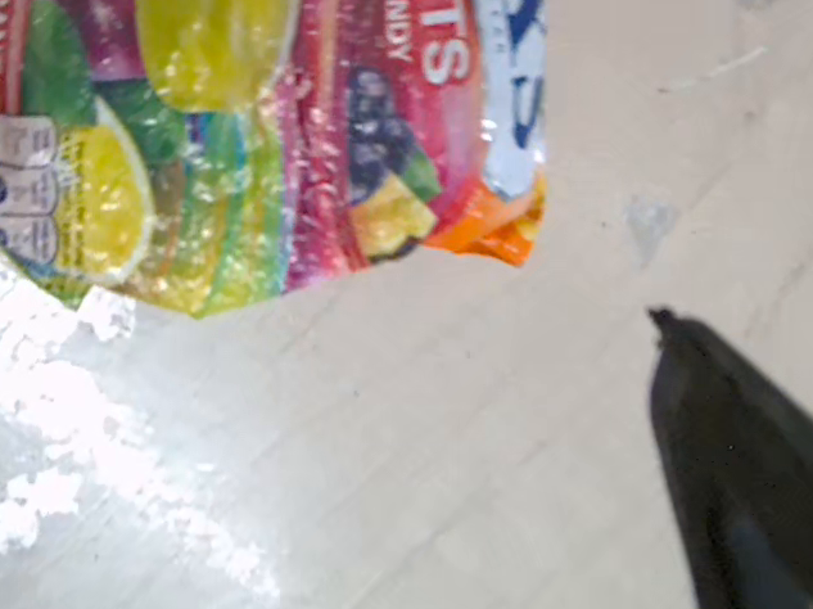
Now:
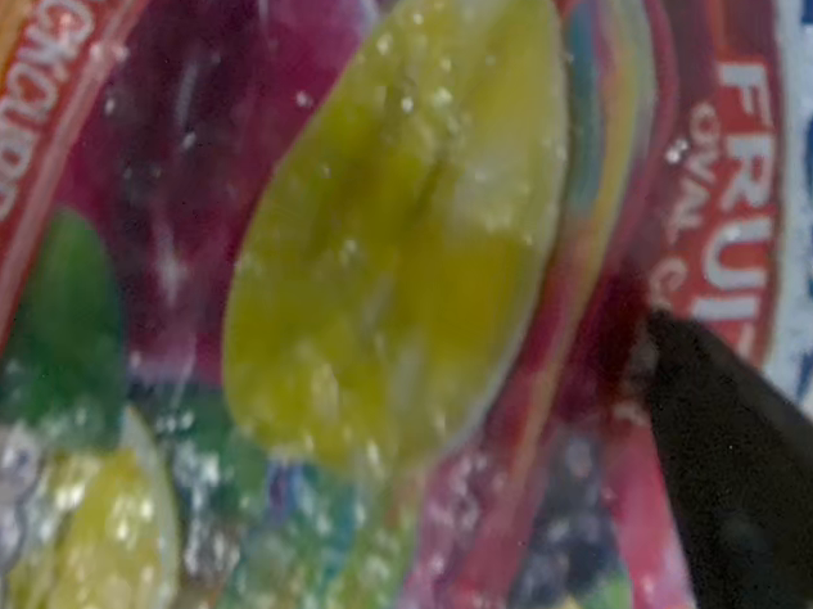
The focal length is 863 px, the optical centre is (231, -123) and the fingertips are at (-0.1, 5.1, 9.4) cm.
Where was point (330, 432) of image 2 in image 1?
[210, 85]
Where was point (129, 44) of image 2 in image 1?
out of view
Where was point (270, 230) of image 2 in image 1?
out of view
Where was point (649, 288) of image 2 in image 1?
out of view
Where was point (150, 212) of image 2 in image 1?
out of view
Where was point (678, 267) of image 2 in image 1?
out of view
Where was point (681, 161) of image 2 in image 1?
out of view
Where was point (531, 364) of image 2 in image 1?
[313, 22]
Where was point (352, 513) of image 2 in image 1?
[241, 141]
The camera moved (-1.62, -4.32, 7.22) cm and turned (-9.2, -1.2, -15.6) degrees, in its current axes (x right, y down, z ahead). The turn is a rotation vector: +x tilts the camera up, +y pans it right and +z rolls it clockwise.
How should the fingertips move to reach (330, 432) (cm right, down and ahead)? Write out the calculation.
Same point in image 1: (210, 85)
Lens distortion: small
Corrected for the turn = (210, 85) rotated by (9.2, 1.2, 15.6) degrees = (193, -66)
Disparity in y = -66 - 432 = -498 px
Pixels from centre = -66 - (-123) = 57 px
Depth = (focal length × move down - pixels from centre × move ahead) / disparity = (863 × (-4.32) - 57 × 7.22) / (-498) = (-3728.16 - 411.54) / (-498) = -4139.7 / (-498) = 8.3 cm
Right of the camera ≈ 1.0 cm
Down from the camera ≈ 5.0 cm
From the fingertips = (right, down, depth) - fingertips = (1.0, 5.0, 8.3) - (-0.1, 5.1, 9.4) = (1.1, -0.1, -1.1) cm
Would the fingertips close on that exact spot? yes
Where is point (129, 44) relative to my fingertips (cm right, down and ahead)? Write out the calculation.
Same point in image 1: out of view, so can't triangulate
Estimated depth ≈ 7.4 cm
Right of the camera = (x - centre x) × depth / focal length = (129 - 231) × 7.4 / 863 = -0.9 cm
Down from the camera = (y - centre y) × depth / focal length = (44 - (-123)) × 7.4 / 863 = 1.4 cm
From the fingertips = (right, down, depth) - fingertips = (-0.9, 1.4, 7.4) - (-0.1, 5.1, 9.4) = (-0.8, -3.7, -2.0) cm
Would the fingertips close on that exact spot? no
